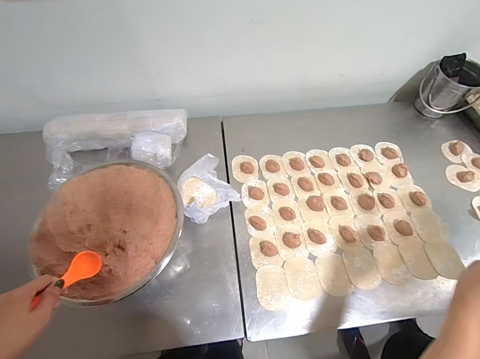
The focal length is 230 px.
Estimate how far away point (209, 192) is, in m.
0.511
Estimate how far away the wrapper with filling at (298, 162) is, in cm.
65.3
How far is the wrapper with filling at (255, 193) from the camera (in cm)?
60.3
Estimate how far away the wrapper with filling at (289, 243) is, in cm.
54.3
